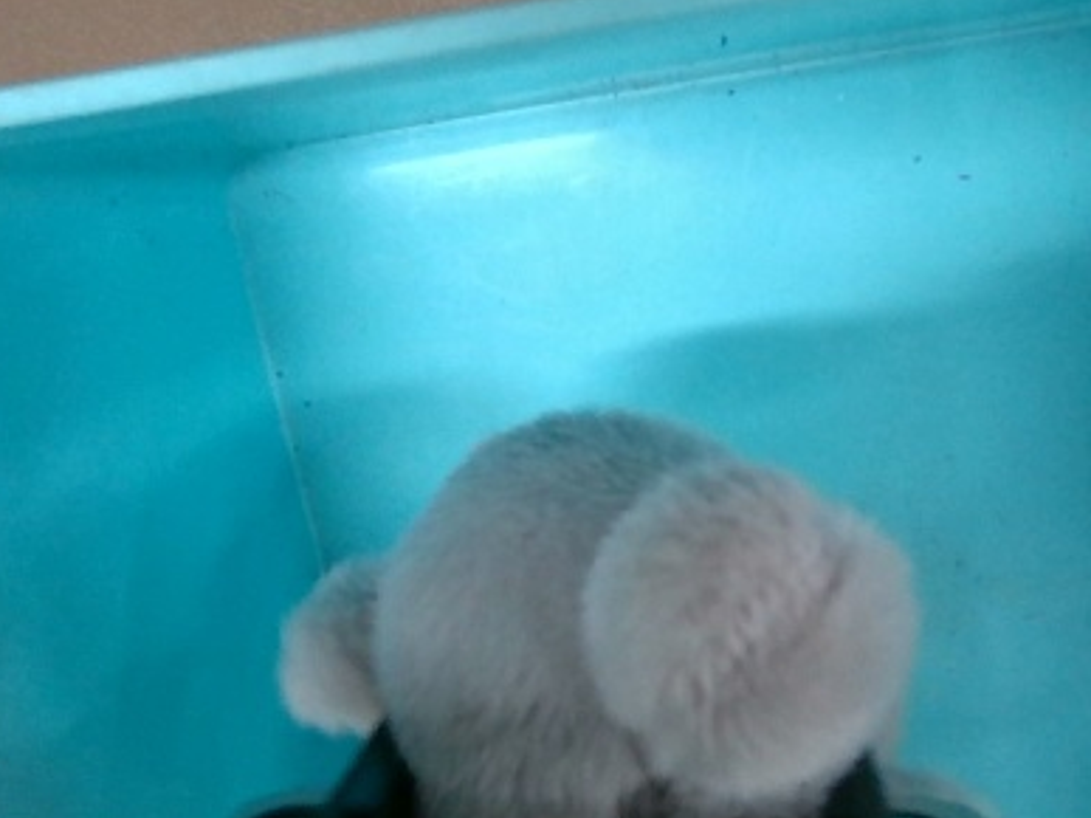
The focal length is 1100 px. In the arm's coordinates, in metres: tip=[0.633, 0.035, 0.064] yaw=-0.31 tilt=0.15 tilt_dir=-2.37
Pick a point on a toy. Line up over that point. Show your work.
Toy: pixel (630, 638)
Where the gripper would land: (625, 778)
Gap right in the picture ≈ 0.006 m
Gap up in the picture ≈ 0.040 m
Picture right, in the arm's axes = (cos(yaw), sin(yaw)) = (cos(-0.31), sin(-0.31)) = (0.952, -0.305)
Picture up, in the arm's axes = (-sin(yaw), cos(yaw)) = (0.305, 0.952)
Move = gap right × picture right + gap up × picture up = 0.006 × (0.952, -0.305) + 0.040 × (0.305, 0.952) = (0.018, 0.036) m
New position = tip + move = (0.633, 0.035) + (0.018, 0.036) = (0.651, 0.071) m
Distance to move = √(0.018² + 0.036²) = 0.040 m
Lined up to begin with (within 0.02 m)? 0.040 ≥ 0.02, so no
